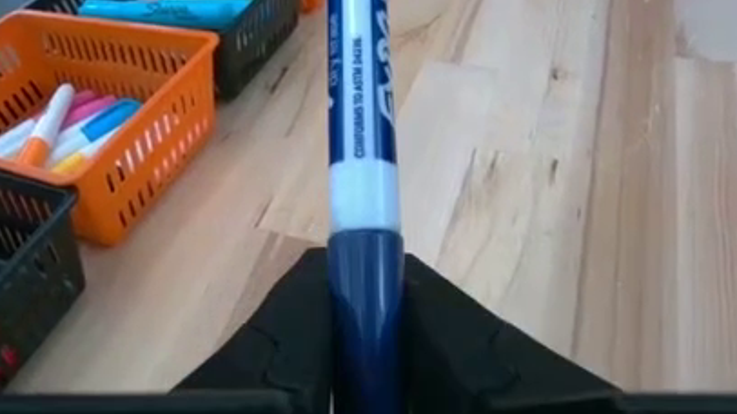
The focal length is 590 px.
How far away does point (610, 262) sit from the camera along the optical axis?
0.241 m

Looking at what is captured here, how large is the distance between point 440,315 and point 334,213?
2.1 centimetres

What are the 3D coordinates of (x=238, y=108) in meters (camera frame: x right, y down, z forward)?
(-0.076, -0.058, 0.334)

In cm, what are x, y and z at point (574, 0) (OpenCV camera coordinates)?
(13.1, -13.2, 38.4)

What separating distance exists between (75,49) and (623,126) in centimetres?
29.9

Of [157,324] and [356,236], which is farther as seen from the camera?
[157,324]

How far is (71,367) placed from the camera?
222 millimetres

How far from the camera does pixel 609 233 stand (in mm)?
251

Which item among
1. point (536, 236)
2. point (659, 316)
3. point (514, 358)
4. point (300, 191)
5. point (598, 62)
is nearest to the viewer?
point (514, 358)

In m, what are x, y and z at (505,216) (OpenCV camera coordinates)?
(0.058, 0.004, 0.261)

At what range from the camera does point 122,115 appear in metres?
0.311

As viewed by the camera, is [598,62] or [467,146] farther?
[598,62]

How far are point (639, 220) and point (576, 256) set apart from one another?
0.112 ft

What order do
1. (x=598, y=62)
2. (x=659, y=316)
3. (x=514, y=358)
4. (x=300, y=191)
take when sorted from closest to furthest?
(x=514, y=358)
(x=659, y=316)
(x=300, y=191)
(x=598, y=62)

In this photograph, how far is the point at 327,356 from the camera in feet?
0.236

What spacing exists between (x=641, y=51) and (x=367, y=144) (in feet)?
0.996

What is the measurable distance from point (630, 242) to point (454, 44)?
0.552ft

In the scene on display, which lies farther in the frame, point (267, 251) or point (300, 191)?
point (300, 191)

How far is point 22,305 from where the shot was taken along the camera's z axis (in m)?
0.205

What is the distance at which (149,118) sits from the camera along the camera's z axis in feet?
0.824

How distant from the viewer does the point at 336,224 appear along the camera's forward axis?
0.086 m

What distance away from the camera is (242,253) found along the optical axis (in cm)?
25.7

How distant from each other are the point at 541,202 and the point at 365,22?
191mm
